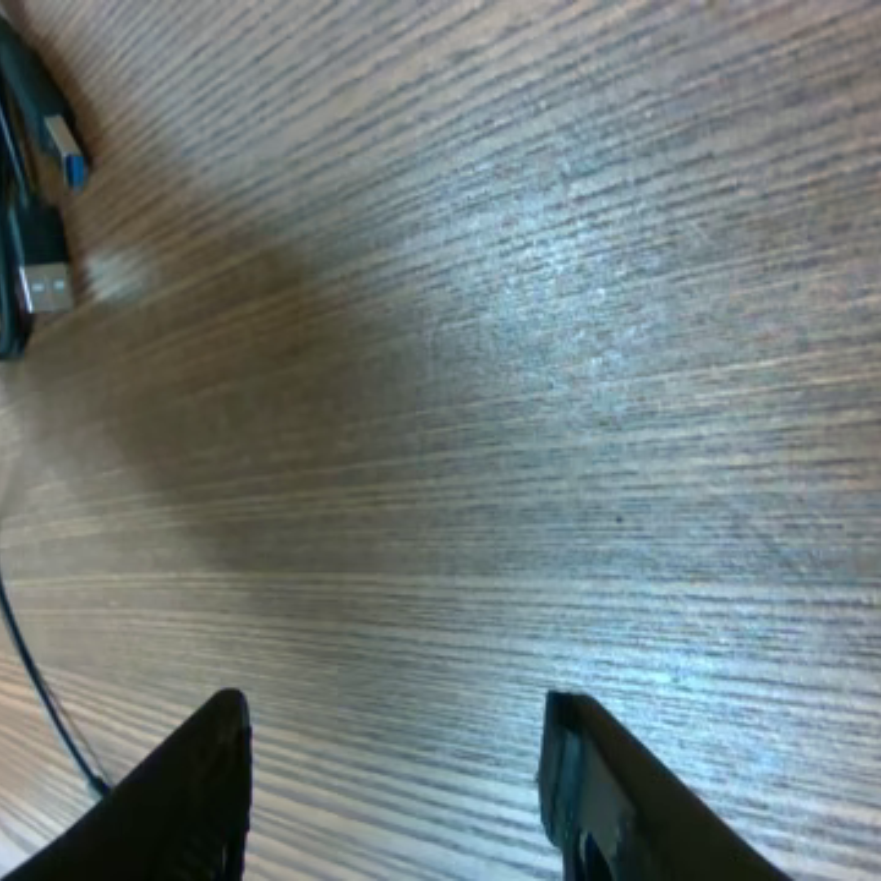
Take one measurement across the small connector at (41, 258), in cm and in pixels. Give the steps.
Physical span: about 3.1 cm
Edges: (34, 201), (49, 313)
Apparent span = sqrt((49 - 34)^2 + (313 - 201)^2) = 113 px
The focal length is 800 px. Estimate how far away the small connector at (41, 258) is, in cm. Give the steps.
Distance from the camera = focal length * physical span / apparent span = 800 * 3.1 / 113 = 21.9 cm
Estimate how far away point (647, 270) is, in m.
0.116
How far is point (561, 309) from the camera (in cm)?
12.7
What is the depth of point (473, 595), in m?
0.157
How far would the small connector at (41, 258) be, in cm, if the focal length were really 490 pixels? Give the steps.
Distance from the camera = focal length * physical span / apparent span = 490 * 3.1 / 113 = 13.4 cm
